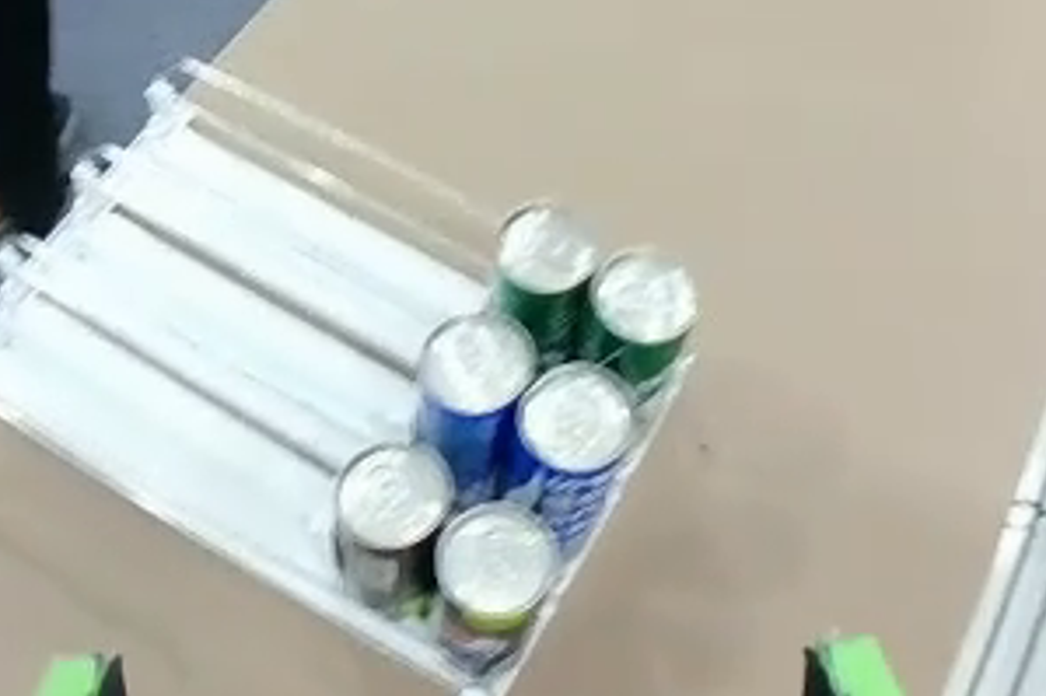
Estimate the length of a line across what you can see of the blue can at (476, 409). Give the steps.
Physical span ≈ 4.3 cm
Opposite edges: (421, 409), (516, 409)
Apparent span = 516 - 421 = 95 px
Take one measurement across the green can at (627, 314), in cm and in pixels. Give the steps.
Physical span ≈ 5.0 cm
Opposite edges: (592, 297), (686, 344)
Apparent span = √((686 - 592)² + (344 - 297)²) = 105 px
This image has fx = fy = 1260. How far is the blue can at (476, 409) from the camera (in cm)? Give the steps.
Depth = focal length × physical span / apparent span = 1260 × 4.3 / 95 = 57.0 cm
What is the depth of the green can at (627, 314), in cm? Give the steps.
Depth = focal length × physical span / apparent span = 1260 × 5.0 / 105 = 60.0 cm
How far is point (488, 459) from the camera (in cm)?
61.0
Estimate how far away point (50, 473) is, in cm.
68.3
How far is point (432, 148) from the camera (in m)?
0.811
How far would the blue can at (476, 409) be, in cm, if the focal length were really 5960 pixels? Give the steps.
Depth = focal length × physical span / apparent span = 5960 × 4.3 / 95 = 269.8 cm
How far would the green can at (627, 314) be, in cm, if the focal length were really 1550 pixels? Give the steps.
Depth = focal length × physical span / apparent span = 1550 × 5.0 / 105 = 73.8 cm
